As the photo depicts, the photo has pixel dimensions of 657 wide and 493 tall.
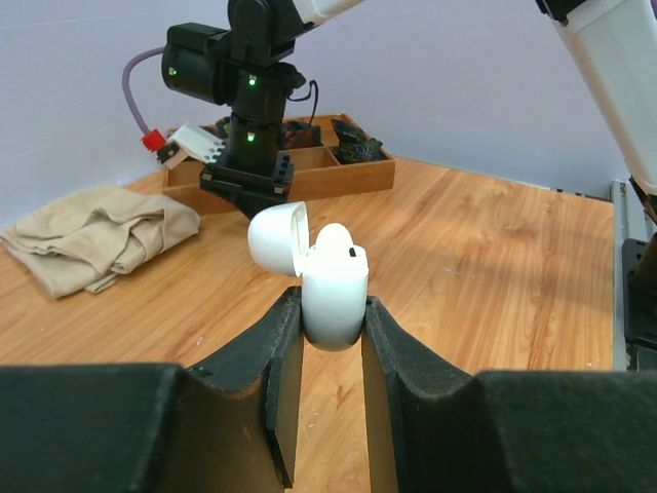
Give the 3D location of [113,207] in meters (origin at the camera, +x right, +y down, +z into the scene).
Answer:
(-0.305, -0.058, 0.548)

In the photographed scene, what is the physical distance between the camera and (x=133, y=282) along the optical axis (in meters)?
0.46

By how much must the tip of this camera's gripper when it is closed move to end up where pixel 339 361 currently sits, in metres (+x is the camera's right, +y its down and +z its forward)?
(0.005, 0.084, 0.221)

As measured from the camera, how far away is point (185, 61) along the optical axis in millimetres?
399

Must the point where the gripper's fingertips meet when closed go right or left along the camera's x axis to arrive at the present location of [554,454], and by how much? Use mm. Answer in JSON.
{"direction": "right", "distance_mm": 17}

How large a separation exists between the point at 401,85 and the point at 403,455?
0.82 m

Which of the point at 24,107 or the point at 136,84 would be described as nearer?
the point at 24,107

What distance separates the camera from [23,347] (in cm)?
37.9

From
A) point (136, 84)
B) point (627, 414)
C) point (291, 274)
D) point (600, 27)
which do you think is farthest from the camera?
point (136, 84)

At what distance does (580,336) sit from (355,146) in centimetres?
40.3

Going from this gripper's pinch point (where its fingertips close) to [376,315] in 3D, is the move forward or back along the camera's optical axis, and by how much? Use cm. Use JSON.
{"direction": "back", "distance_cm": 3.4}

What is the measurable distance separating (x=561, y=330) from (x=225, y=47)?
43.4 cm

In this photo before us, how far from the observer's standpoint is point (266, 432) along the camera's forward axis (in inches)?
2.82

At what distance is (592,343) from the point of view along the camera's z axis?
0.39 meters

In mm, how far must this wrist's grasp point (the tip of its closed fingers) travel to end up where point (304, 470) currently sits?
199

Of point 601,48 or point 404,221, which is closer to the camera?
point 601,48

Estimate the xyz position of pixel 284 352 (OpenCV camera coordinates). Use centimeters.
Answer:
(-1.1, 2.3, 9.0)

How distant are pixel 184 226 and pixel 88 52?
325mm

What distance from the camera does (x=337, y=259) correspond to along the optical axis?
12.2cm

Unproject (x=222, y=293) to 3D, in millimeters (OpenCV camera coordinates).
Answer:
(-125, 48, 446)

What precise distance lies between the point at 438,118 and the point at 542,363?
55.2 cm

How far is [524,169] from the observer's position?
0.75 m

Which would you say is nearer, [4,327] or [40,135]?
[4,327]

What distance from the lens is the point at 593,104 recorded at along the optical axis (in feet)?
2.12

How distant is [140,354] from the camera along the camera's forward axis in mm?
373

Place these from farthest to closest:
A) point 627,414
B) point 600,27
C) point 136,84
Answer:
point 136,84 → point 600,27 → point 627,414

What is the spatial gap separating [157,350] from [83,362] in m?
0.07
